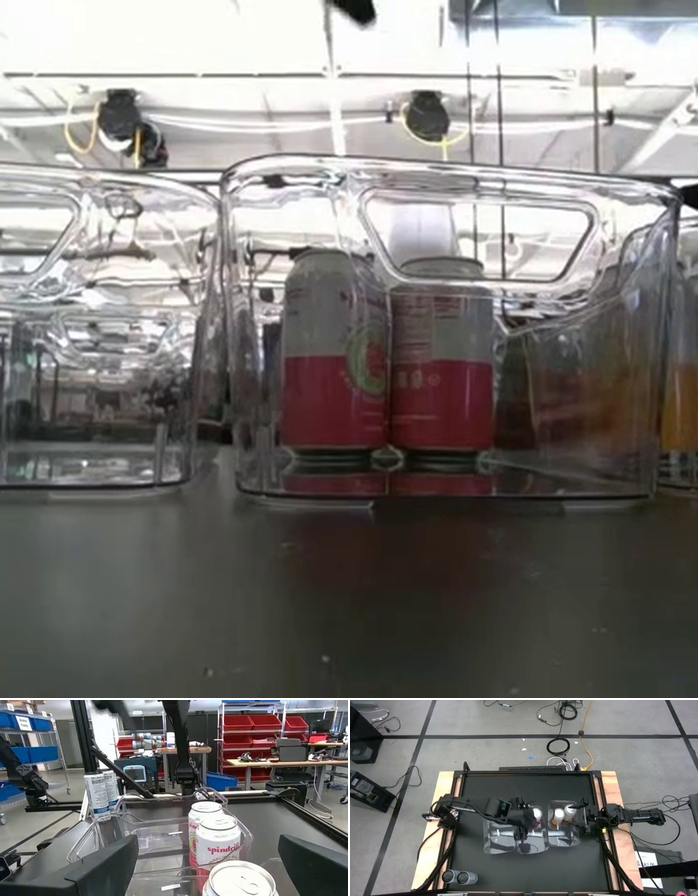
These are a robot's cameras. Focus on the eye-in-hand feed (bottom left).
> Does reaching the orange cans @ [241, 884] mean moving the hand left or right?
Right
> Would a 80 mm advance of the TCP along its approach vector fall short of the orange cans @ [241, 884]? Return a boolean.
False
